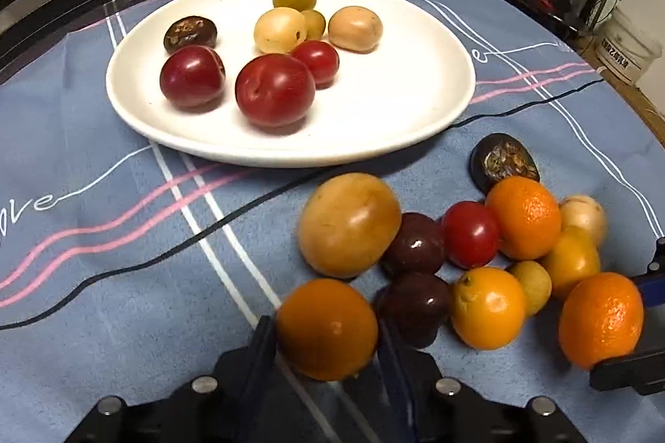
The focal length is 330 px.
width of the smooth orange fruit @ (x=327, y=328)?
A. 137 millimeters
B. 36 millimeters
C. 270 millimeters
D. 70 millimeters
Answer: B.
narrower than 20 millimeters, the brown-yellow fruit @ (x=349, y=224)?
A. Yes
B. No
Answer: B.
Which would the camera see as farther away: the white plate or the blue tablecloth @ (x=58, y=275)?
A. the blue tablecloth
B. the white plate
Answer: B.
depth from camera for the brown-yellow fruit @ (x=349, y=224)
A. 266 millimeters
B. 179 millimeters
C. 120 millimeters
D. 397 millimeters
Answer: C.
